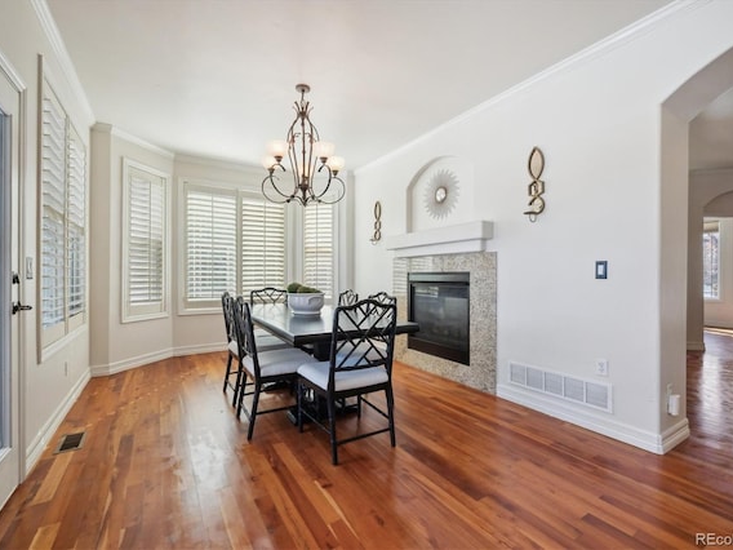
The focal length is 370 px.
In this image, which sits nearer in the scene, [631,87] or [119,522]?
[119,522]

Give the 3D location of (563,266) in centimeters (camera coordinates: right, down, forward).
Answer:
(153, -6, 290)

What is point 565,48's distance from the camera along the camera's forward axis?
2670 millimetres

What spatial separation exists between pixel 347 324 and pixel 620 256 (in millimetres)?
1918

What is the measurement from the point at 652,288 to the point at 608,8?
1.74 metres

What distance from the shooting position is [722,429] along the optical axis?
2709 millimetres

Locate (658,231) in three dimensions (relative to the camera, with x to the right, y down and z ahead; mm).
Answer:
(1849, -273, 2365)

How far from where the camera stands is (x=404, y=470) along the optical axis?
7.04 ft

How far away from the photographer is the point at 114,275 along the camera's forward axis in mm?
4230

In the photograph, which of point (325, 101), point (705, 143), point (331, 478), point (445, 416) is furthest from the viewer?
point (705, 143)

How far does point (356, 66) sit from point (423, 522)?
301 cm

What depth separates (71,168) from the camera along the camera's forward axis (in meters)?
3.31

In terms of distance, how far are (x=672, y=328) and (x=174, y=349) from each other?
5307 millimetres

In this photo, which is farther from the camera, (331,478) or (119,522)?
(331,478)

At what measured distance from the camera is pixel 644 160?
2438 millimetres

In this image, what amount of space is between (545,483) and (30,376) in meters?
3.06

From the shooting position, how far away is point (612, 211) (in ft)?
8.54

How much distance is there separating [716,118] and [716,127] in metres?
0.32

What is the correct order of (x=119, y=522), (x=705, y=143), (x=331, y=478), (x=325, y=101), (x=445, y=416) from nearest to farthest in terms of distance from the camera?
(x=119, y=522)
(x=331, y=478)
(x=445, y=416)
(x=325, y=101)
(x=705, y=143)

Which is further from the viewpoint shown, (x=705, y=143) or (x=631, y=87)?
(x=705, y=143)

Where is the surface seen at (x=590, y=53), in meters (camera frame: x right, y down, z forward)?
(1.60, -1.58, 2.68)

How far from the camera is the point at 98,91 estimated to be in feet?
11.0

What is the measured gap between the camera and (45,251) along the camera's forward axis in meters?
2.66
